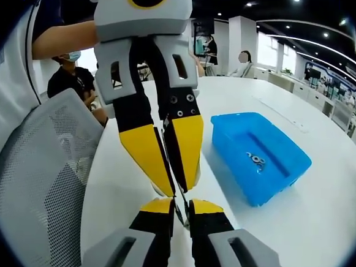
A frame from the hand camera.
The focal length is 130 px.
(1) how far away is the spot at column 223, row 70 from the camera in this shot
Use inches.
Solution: 160.5 inches
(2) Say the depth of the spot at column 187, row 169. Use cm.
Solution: 7.8 centimetres
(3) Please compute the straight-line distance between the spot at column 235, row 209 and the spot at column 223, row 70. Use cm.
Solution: 486.4 centimetres
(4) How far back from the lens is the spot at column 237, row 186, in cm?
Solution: 16.5 centimetres
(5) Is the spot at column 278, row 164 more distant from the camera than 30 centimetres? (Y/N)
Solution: N
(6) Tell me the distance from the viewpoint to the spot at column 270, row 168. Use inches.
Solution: 7.1 inches
